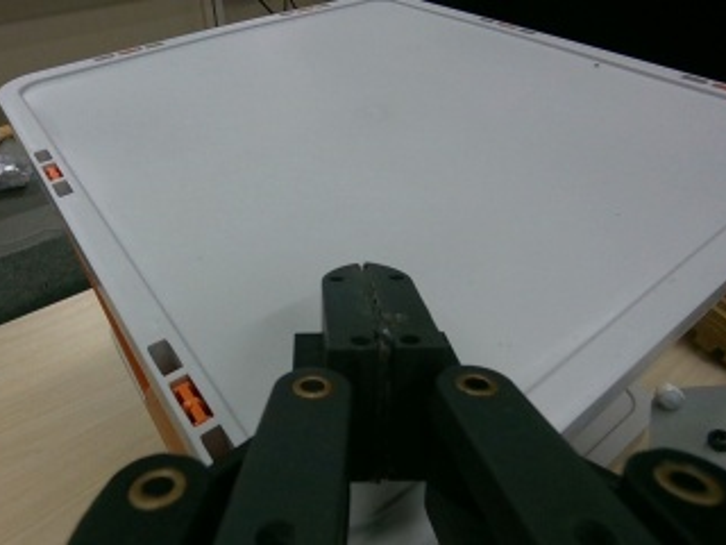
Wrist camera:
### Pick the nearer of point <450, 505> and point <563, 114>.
Should be point <450, 505>.

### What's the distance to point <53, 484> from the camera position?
Roughly 9.7 inches.

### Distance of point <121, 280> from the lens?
It's 4.2 inches away.

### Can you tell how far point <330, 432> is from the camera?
Close to 2.3 inches.

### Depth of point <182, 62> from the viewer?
Its depth is about 9.3 inches.

